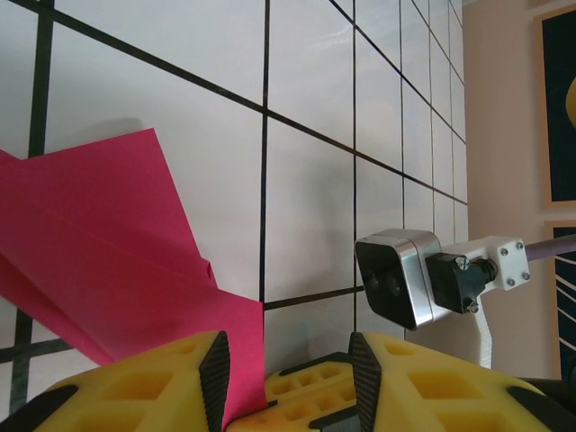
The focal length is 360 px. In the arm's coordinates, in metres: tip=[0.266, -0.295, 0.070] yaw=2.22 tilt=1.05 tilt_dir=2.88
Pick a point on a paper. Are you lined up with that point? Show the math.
Paper: pixel (99, 249)
Spot straight below the gripper: (171, 324)
Gap right in the picture ≈ -0.026 m
Gap up in the picture ≈ 0.026 m
Picture right, in the arm's axes = (cos(yaw), sin(yaw)) = (cos(2.22), sin(2.22)) = (-0.605, 0.797)
Picture up, in the arm's axes = (-sin(yaw), cos(yaw)) = (-0.797, -0.605)
Move = gap right × picture right + gap up × picture up = -0.026 × (-0.605, 0.797) + 0.026 × (-0.797, -0.605) = (-0.005, -0.036) m
Goal = tip + move = (0.266, -0.295) + (-0.005, -0.036) = (0.261, -0.331) m
Length of the move = √((-0.005)² + (-0.036)²) = 0.036 m
Lined up (within 0.02 m)? 0.036 ≥ 0.02, so no
